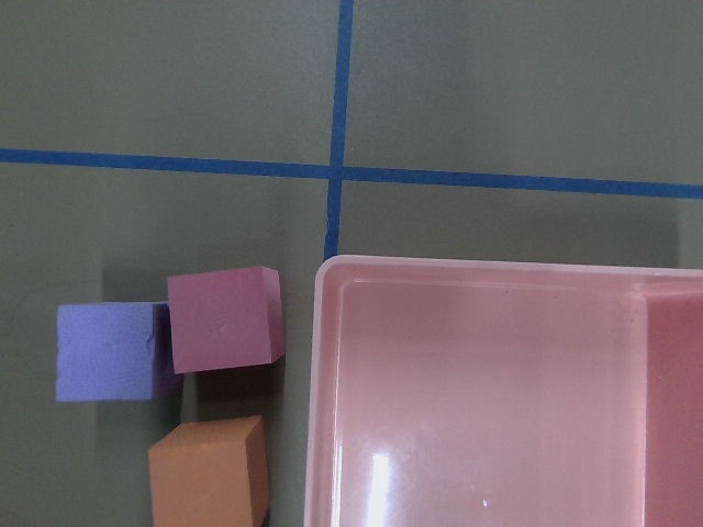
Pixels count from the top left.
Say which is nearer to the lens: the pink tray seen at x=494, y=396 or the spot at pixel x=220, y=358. The spot at pixel x=220, y=358.
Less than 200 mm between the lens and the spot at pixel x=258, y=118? No.
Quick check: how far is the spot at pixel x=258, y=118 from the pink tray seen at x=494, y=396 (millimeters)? 267 mm.
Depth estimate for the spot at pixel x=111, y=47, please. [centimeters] 38.2 cm.
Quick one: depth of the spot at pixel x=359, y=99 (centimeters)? 37.8 cm.
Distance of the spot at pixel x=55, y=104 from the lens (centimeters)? 38.0 cm.
